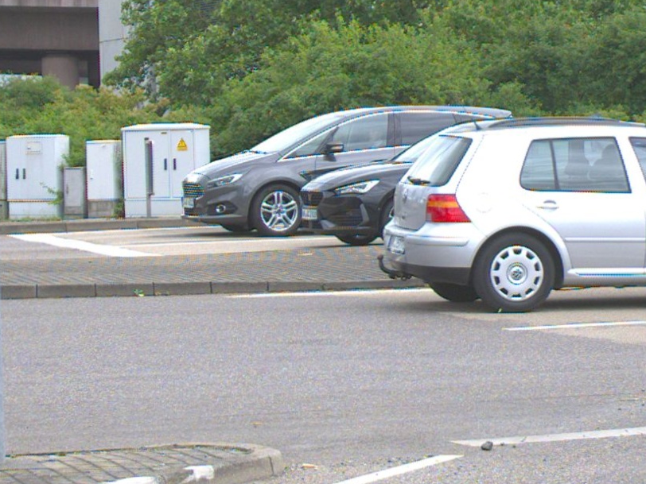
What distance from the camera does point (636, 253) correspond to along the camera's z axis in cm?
2092

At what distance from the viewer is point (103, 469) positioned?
11.3 m

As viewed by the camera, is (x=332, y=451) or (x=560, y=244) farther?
(x=560, y=244)

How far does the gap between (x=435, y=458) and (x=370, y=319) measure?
26.5 feet

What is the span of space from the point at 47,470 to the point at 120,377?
538 centimetres

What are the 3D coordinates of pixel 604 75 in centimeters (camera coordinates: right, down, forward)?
(559, -330, 5403)

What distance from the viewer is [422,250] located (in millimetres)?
20667

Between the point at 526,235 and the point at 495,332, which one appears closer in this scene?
the point at 495,332

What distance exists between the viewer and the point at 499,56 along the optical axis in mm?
54523

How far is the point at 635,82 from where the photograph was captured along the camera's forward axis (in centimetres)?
5343

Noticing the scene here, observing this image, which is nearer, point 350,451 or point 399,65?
point 350,451

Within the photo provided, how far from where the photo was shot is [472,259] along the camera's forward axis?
20696 mm

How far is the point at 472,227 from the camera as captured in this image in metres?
20.7

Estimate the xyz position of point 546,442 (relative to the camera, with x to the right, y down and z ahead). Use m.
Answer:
(1.08, 0.96, 13.17)

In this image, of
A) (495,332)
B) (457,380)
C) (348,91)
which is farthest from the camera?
(348,91)

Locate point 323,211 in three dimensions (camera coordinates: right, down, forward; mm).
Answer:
(0, -348, 31365)

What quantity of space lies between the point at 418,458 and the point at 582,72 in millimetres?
41379

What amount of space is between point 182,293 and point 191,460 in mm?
11700

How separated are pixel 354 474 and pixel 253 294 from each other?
1171cm

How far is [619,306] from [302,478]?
10.5 meters

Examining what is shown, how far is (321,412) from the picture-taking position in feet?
47.7

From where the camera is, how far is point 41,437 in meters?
13.6

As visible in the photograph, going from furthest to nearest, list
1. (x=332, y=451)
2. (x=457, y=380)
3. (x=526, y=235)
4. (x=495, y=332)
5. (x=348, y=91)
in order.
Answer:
1. (x=348, y=91)
2. (x=526, y=235)
3. (x=495, y=332)
4. (x=457, y=380)
5. (x=332, y=451)
